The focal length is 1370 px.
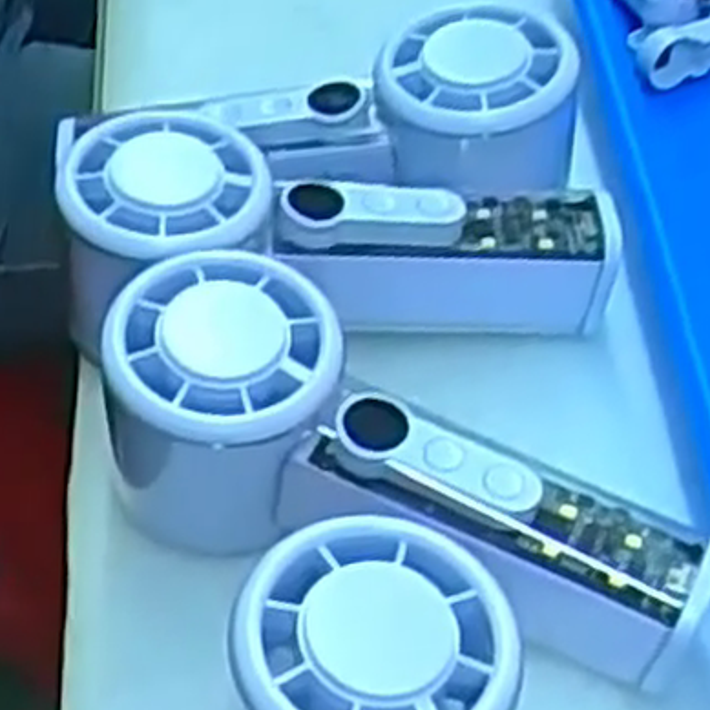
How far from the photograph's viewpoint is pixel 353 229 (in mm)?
375

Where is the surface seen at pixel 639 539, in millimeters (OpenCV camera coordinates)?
(65, 42, 319)

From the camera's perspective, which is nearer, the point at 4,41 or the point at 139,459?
the point at 139,459

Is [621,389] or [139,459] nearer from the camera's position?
[139,459]

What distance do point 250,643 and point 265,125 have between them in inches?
7.19

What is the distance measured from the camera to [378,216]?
0.38 m

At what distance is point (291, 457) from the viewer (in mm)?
324

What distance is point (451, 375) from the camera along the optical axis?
0.41 meters

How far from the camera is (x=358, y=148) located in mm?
407

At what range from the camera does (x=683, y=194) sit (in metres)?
0.51

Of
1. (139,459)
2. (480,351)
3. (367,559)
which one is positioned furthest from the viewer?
(480,351)

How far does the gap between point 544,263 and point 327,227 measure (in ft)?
0.20

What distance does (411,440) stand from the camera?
322mm

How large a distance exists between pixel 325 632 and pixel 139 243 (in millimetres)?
120

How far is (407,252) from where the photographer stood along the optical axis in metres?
0.38

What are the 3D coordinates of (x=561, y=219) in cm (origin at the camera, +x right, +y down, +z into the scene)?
(5.7, -3.7, 39.0)

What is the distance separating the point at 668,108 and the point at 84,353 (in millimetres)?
226

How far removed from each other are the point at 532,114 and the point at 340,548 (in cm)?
16.1

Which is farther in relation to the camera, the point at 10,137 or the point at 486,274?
the point at 10,137

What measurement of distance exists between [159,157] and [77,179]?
0.02m

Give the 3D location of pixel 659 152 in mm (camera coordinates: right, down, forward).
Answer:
(106, -71, 496)

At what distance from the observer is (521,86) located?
1.282ft

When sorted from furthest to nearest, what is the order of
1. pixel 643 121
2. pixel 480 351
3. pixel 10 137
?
pixel 10 137 → pixel 643 121 → pixel 480 351
